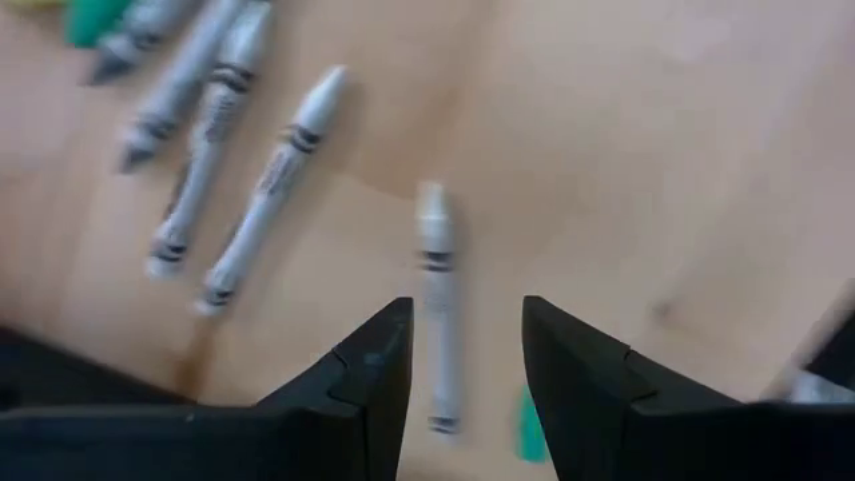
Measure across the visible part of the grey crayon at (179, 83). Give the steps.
Physical size ≈ 1.1 cm
Edges: (164, 73), (196, 94)
Apparent size = √((196 − 164)² + (94 − 73)²) = 38 px
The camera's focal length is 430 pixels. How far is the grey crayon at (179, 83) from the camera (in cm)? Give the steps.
Depth = focal length × physical size / apparent size = 430 × 1.1 / 38 = 12.4 cm
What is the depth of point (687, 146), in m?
0.13
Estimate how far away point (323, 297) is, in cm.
14.8
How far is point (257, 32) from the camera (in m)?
0.12
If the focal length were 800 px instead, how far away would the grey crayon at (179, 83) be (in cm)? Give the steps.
Depth = focal length × physical size / apparent size = 800 × 1.1 / 38 = 23.2 cm
